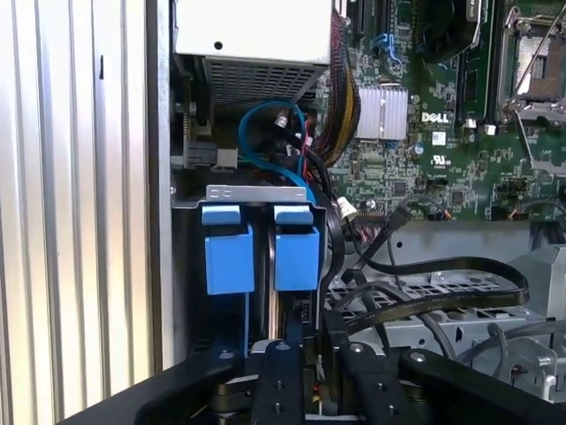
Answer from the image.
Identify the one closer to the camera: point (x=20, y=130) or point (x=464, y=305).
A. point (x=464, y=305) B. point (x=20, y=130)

A.

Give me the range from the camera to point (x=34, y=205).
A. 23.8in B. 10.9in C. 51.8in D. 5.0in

B.

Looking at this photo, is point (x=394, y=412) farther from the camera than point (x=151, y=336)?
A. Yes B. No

B.

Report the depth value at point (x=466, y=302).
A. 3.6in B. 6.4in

B.

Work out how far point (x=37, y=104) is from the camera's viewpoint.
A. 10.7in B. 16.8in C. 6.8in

A.

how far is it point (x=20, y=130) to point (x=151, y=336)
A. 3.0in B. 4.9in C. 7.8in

C.

